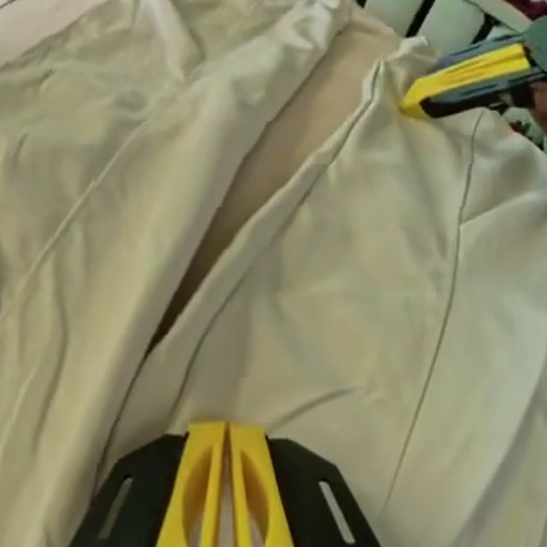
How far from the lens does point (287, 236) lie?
18.9cm

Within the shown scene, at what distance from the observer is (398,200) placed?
0.216 metres

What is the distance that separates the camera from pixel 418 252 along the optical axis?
0.199m

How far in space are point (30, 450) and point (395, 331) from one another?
167 millimetres

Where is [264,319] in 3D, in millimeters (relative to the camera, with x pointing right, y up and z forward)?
(-4, -20, 166)

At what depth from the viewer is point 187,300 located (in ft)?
0.532

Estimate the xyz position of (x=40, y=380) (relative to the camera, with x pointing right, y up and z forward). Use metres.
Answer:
(-0.092, -0.036, 0.127)

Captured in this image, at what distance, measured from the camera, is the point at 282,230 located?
0.189 metres

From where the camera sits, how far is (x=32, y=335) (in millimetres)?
137

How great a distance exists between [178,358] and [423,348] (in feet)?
0.375

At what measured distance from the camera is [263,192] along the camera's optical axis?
7.92 inches

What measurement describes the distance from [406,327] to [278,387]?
0.070 meters

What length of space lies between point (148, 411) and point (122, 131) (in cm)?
16.1

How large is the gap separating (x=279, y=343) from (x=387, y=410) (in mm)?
56

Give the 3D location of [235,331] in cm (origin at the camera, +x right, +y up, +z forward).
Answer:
(-1.6, -2.4, 16.1)

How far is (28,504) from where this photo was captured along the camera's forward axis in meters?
0.101

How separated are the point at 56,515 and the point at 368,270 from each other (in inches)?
6.89

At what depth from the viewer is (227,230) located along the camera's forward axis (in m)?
0.186
